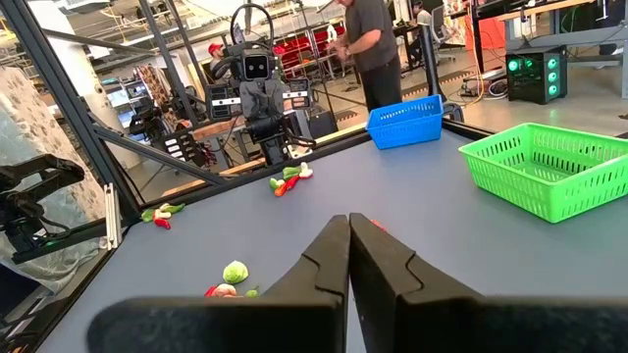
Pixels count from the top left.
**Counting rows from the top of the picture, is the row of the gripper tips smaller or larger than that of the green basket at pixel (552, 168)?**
Larger

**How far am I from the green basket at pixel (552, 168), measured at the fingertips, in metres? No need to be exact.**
About 0.43 metres

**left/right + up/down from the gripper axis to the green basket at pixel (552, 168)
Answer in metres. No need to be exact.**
Right 0.30 metres; down 0.08 metres

